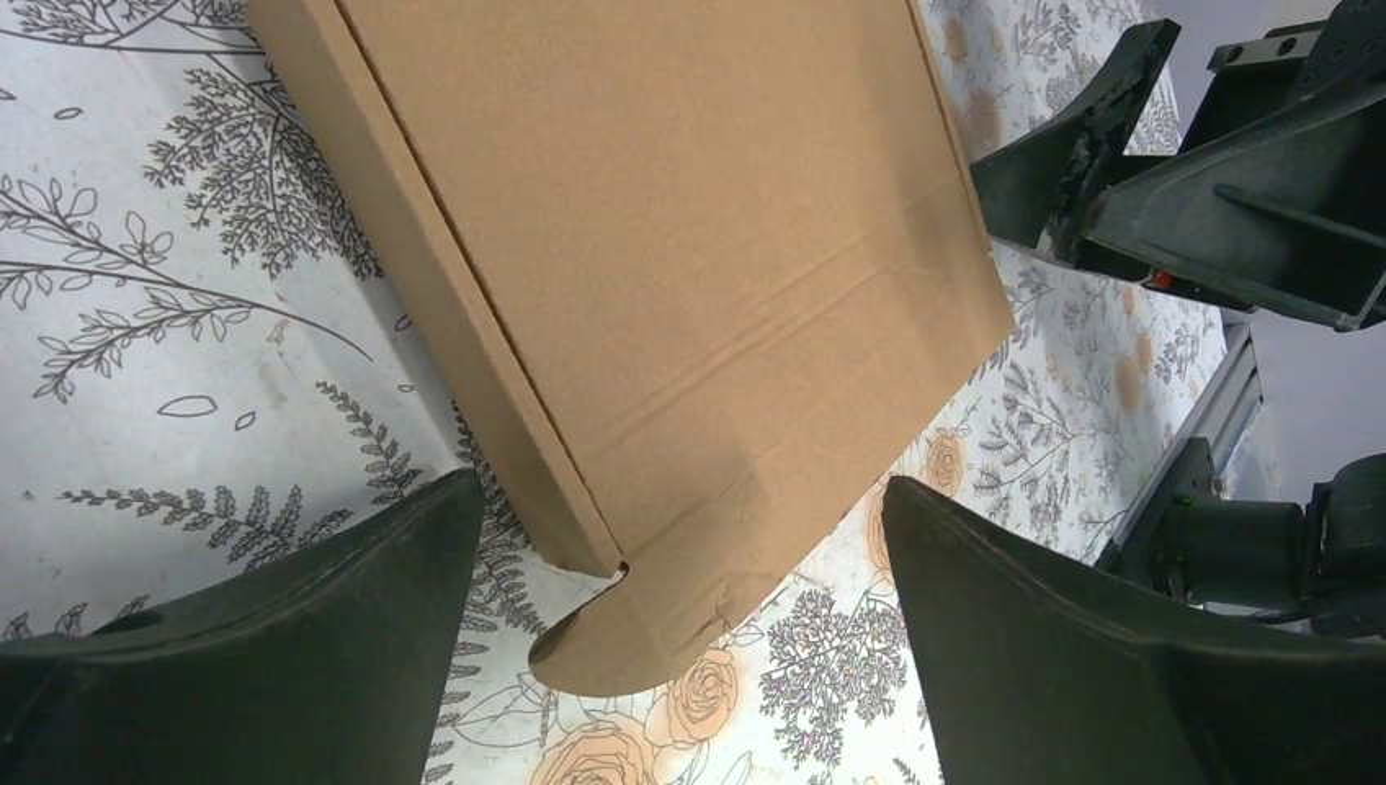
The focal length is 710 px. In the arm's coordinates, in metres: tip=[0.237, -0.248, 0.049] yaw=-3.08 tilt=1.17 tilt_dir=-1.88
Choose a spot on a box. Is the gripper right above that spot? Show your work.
Box: pixel (688, 246)
Going straight down, the gripper lands at: (660, 489)
Gap right in the picture ≈ 0.005 m
Gap up in the picture ≈ 0.057 m
Picture right, in the arm's axes = (cos(yaw), sin(yaw)) = (cos(-3.08), sin(-3.08)) = (-0.998, -0.062)
Picture up, in the arm's axes = (-sin(yaw), cos(yaw)) = (0.062, -0.998)
Move = gap right · picture right + gap up · picture up = 0.005 · (-0.998, -0.062) + 0.057 · (0.062, -0.998) = (-0.001, -0.057) m
New position = tip + move = (0.237, -0.248) + (-0.001, -0.057) = (0.236, -0.305) m
Length of the move = √((-0.001)² + (-0.057)²) = 0.057 m
Lined up (within 0.02 m)? 0.057 ≥ 0.02, so no
